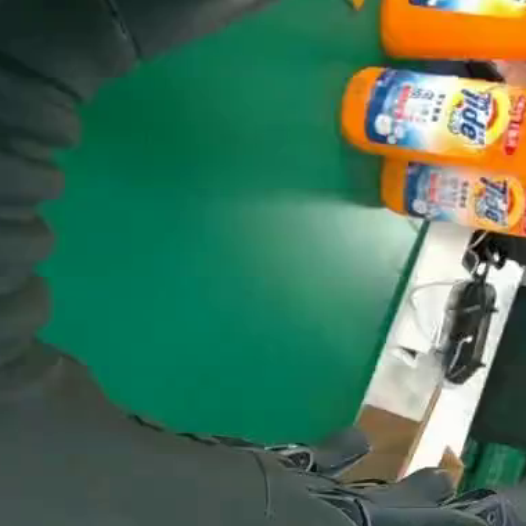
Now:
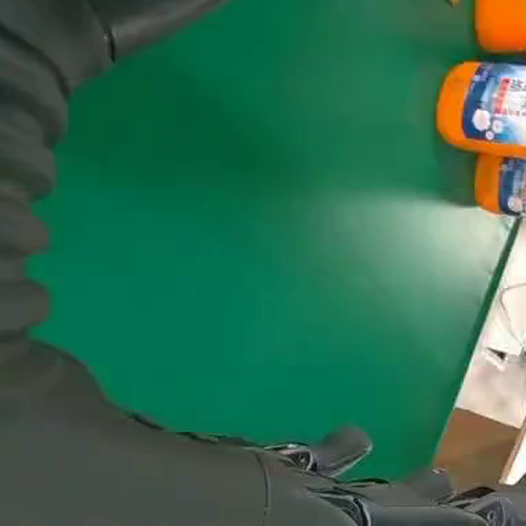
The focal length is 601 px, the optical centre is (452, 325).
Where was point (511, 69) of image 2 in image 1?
[412, 77]
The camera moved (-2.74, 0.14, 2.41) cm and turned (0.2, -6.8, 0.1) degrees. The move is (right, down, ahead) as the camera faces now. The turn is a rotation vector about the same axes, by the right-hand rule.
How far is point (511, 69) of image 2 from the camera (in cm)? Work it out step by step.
Same point in image 1: (412, 77)
Lens distortion: small
Without the rotation = (412, 77) rotated by (-0.2, 6.8, -0.1) degrees = (483, 80)
Disparity in x = 483 - 511 = -28 px
Pixels from centre = 483 - 452 = 31 px
Depth = (focal length * move right - pixels from centre * move ahead) / disparity = (601 * (-2.74) - 31 * 2.41) / (-28) = (-1646.74 - 74.71) / (-28) = -1721.45 / (-28) = 61.5 cm
